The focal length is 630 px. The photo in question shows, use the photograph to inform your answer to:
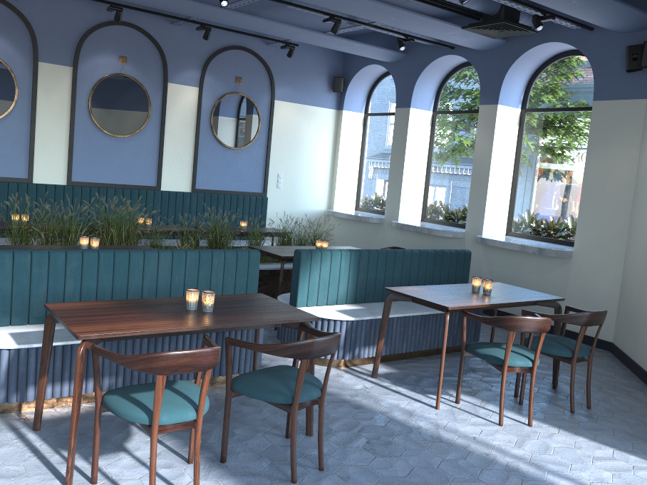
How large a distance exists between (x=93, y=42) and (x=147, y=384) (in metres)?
6.35

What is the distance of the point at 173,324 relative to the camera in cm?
340

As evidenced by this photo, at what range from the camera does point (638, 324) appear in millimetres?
6170

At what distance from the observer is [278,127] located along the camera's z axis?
10.0m

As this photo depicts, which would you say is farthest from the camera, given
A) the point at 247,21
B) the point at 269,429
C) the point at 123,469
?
the point at 247,21

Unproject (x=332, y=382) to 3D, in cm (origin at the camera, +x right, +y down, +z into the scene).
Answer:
(7, 110, 499)

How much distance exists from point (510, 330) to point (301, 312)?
1.48 metres

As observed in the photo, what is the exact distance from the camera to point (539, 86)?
815 centimetres

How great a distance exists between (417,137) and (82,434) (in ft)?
23.0

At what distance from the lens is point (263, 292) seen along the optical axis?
24.2 ft

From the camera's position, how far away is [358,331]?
17.7 feet

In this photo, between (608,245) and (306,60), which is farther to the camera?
(306,60)

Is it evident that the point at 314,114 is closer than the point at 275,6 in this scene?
No

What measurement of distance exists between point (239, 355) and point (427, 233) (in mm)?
4883

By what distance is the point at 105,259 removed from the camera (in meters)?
4.41

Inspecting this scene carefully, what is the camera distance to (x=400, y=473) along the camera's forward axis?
3.59m

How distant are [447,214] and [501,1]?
145 inches

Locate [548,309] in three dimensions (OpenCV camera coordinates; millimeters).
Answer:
(2631, 783, 7477)

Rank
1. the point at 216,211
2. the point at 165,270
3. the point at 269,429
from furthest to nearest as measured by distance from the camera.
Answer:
the point at 216,211 → the point at 165,270 → the point at 269,429

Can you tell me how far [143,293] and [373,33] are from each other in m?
6.85

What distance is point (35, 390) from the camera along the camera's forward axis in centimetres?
388

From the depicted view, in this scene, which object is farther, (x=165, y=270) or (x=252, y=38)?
(x=252, y=38)

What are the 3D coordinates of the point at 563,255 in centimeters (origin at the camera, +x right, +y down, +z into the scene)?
(270, 14, 717)
